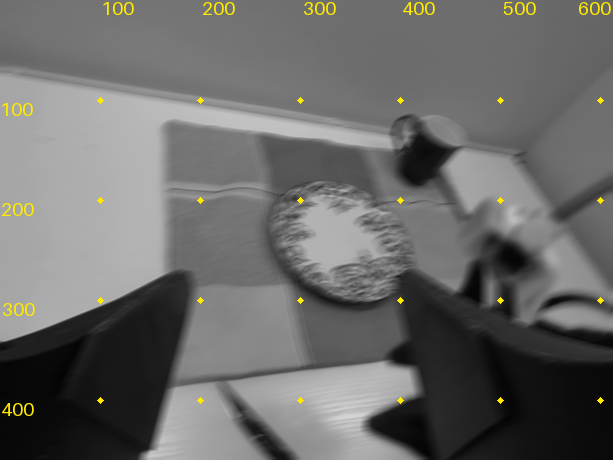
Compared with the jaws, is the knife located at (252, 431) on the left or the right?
Left.
